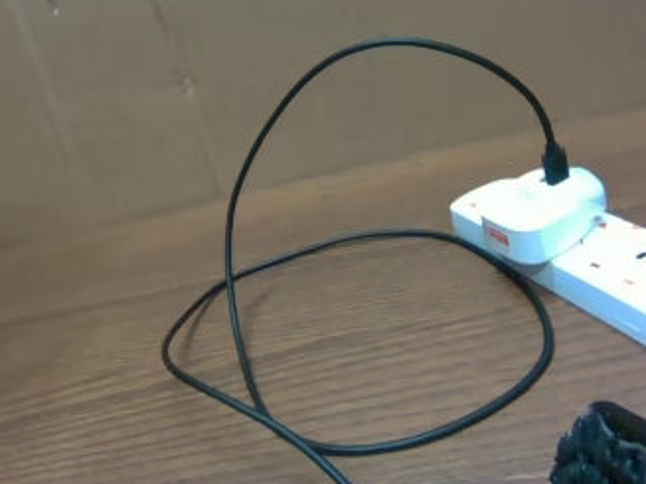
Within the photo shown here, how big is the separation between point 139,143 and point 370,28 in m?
0.26

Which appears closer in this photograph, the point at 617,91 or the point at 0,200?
the point at 617,91

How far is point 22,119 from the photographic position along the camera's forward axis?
24.68 inches

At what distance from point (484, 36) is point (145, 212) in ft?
1.25

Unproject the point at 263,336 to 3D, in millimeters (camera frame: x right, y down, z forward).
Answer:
(-41, 64, 438)

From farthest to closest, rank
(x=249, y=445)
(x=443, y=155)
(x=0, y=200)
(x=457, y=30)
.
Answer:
(x=0, y=200), (x=443, y=155), (x=457, y=30), (x=249, y=445)

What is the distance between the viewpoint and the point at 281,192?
62.9 centimetres

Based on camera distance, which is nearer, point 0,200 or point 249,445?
point 249,445

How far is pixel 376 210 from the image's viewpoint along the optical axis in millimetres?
549

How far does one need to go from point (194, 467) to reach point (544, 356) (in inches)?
7.76

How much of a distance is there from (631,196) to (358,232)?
0.20 m

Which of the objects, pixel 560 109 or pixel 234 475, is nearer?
pixel 234 475

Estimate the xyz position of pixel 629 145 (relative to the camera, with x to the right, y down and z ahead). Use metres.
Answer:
(0.244, -0.078, 0.531)

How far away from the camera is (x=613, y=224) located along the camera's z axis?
0.40m

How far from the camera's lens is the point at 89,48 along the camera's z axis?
587 mm

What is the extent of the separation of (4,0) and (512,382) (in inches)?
21.48

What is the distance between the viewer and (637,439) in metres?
0.09

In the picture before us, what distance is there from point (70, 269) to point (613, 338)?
47.1 cm

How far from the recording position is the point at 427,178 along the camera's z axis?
0.57 metres

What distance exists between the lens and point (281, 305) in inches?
18.21

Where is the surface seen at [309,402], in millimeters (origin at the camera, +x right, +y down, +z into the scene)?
(-9, 91, 374)

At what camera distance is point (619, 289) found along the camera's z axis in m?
0.35

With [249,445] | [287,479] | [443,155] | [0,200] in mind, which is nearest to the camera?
[287,479]
